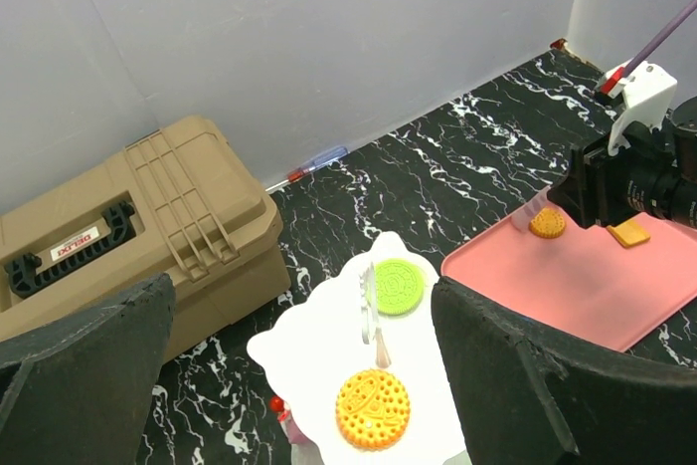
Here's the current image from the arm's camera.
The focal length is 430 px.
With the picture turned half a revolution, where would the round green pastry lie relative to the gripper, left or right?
left
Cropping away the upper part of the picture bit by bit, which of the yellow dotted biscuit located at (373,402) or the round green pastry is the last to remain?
the yellow dotted biscuit
